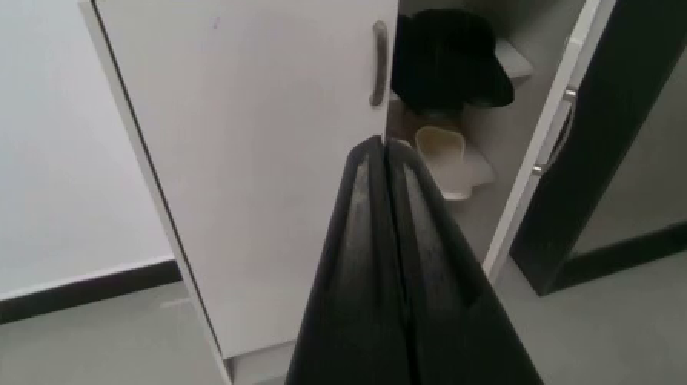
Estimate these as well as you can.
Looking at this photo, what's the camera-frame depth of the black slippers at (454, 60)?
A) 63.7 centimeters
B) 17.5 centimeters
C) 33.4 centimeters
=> A) 63.7 centimeters
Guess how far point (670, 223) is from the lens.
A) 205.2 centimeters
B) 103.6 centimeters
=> B) 103.6 centimeters
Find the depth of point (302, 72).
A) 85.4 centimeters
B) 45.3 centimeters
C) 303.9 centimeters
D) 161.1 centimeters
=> B) 45.3 centimeters
